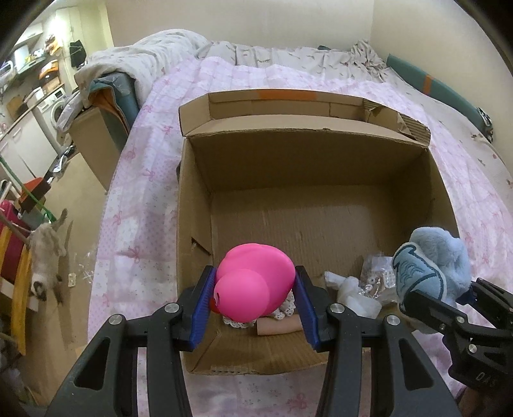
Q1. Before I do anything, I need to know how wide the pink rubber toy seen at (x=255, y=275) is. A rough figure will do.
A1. approx. 4 cm

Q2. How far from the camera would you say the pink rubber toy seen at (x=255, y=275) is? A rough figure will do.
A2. approx. 10 cm

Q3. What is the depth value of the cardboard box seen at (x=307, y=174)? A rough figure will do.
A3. approx. 23 cm

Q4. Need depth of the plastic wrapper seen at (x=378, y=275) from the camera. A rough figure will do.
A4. approx. 18 cm

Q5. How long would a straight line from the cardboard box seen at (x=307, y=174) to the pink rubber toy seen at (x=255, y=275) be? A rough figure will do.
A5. approx. 17 cm

